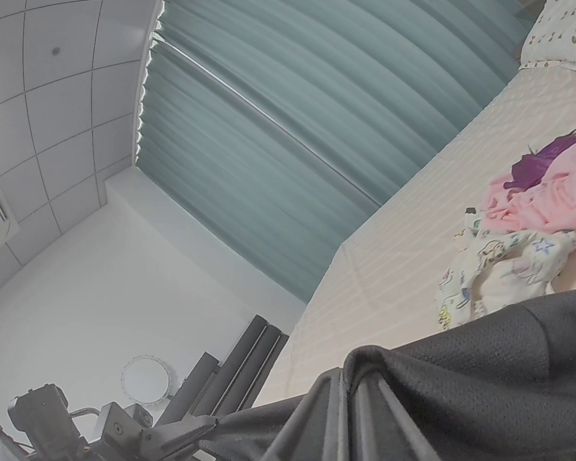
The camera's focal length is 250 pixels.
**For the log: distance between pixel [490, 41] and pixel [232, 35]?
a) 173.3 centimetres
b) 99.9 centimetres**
a

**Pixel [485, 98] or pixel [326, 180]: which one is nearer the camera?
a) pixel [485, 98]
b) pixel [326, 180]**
a

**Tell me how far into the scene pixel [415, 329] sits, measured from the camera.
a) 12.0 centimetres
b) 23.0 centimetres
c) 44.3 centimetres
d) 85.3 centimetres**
c

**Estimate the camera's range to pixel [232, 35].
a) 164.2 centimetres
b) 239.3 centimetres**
a

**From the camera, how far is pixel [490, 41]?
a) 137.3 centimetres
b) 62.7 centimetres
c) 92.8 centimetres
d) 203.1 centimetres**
c

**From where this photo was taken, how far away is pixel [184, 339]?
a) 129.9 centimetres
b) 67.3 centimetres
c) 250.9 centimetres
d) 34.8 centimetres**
c

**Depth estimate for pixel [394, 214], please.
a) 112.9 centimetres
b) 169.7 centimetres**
a

